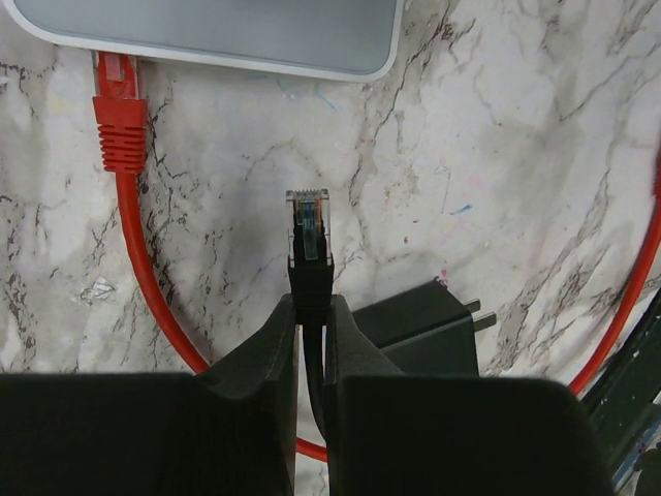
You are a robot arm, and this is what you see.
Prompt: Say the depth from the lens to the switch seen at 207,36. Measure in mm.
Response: The camera is 110 mm from the switch seen at 207,36.

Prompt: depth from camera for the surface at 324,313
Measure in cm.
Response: 12.9 cm or so.

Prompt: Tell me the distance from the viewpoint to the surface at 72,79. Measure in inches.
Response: 4.9 in from the camera.

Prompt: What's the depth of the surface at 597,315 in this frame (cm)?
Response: Depth: 22.5 cm.

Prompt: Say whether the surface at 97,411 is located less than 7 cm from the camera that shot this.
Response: Yep.

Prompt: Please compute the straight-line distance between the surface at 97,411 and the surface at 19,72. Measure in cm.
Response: 13.3 cm or so.

